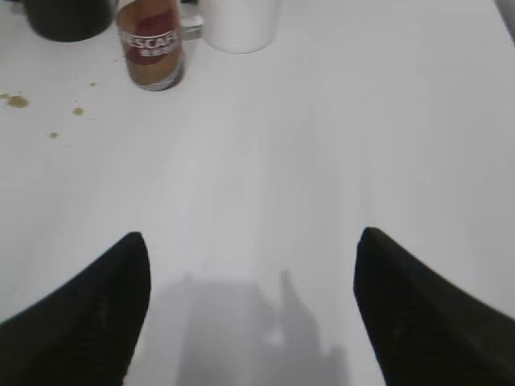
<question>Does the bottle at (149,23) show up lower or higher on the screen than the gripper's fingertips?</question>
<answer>higher</answer>
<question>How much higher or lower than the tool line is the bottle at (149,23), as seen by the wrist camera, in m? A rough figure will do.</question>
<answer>0.05 m up</answer>
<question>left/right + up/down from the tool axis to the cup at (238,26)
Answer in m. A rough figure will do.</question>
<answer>0.01 m left / 0.05 m up</answer>
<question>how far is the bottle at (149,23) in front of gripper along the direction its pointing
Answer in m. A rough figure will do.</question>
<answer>~0.26 m</answer>
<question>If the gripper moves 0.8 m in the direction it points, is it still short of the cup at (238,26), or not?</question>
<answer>no</answer>
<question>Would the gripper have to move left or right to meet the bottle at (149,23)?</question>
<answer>left</answer>
